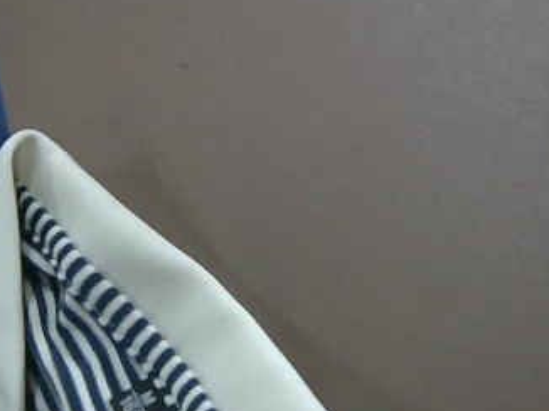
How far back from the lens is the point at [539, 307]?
7.8 in
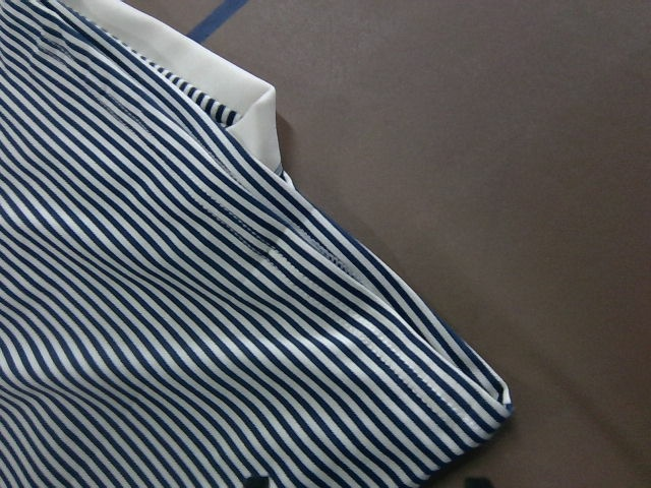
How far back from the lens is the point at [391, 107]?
9.1 in
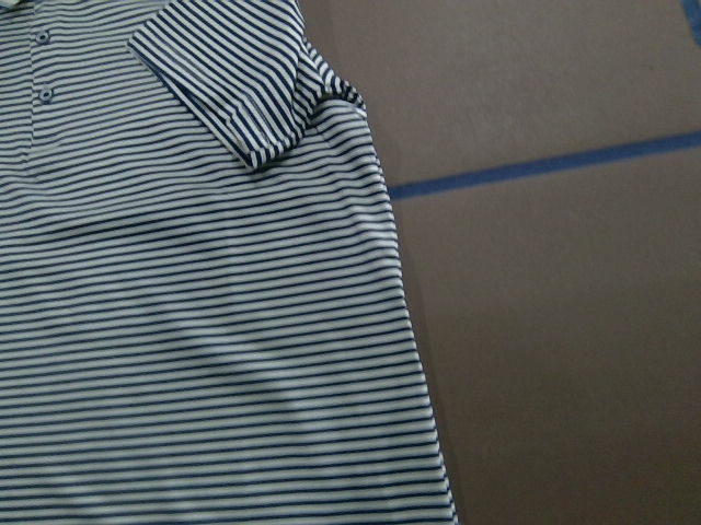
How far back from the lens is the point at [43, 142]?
14.2 in
